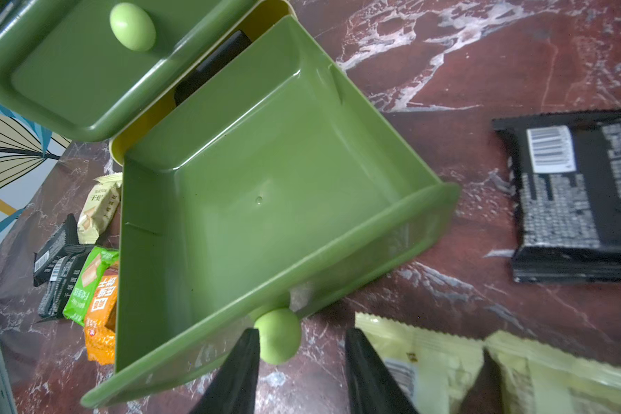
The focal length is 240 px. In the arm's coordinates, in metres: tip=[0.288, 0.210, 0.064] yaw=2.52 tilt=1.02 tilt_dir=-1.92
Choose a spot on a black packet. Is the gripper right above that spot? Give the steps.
Black packet: at (572, 161)
Where the gripper would land: (337, 341)
Gap right in the image ≈ 0.124 m
Gap up in the image ≈ 0.070 m
Image right, in the arm's axes = (cos(yaw), sin(yaw)) = (cos(2.52), sin(2.52)) = (-0.813, 0.582)
Image up, in the arm's axes = (-sin(yaw), cos(yaw)) = (-0.582, -0.813)
Move = gap right × image right + gap up × image up = 0.124 × (-0.813, 0.582) + 0.070 × (-0.582, -0.813) = (-0.142, 0.015) m
Goal = tip + move = (0.288, 0.210) + (-0.142, 0.015) = (0.146, 0.225) m
Distance to move = √((-0.142)² + 0.015²) = 0.143 m
Lined up (within 0.02 m)? 0.143 ≥ 0.02, so no
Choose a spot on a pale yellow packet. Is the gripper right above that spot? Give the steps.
Pale yellow packet: at (432, 362)
Where the gripper would land: (337, 341)
Gap right in the image ≈ 0.048 m
Gap up in the image ≈ -0.007 m
Image right, in the arm's axes = (cos(yaw), sin(yaw)) = (cos(2.52), sin(2.52)) = (-0.813, 0.582)
Image up, in the arm's axes = (-sin(yaw), cos(yaw)) = (-0.582, -0.813)
Move = gap right × image right + gap up × image up = 0.048 × (-0.813, 0.582) + (-0.007) × (-0.582, -0.813) = (-0.035, 0.034) m
Goal = tip + move = (0.288, 0.210) + (-0.035, 0.034) = (0.253, 0.244) m
Distance to move = √((-0.035)² + 0.034²) = 0.049 m
Lined up (within 0.02 m)? 0.049 ≥ 0.02, so no
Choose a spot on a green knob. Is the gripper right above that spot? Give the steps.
Green knob: at (133, 27)
Where the gripper would land: (337, 341)
Gap right in the image ≈ -0.086 m
Gap up in the image ≈ 0.159 m
Image right, in the arm's axes = (cos(yaw), sin(yaw)) = (cos(2.52), sin(2.52)) = (-0.813, 0.582)
Image up, in the arm's axes = (-sin(yaw), cos(yaw)) = (-0.582, -0.813)
Move = gap right × image right + gap up × image up = -0.086 × (-0.813, 0.582) + 0.159 × (-0.582, -0.813) = (-0.023, -0.179) m
Goal = tip + move = (0.288, 0.210) + (-0.023, -0.179) = (0.265, 0.031) m
Distance to move = √((-0.023)² + (-0.179)²) = 0.180 m
Lined up (within 0.02 m)? 0.180 ≥ 0.02, so no
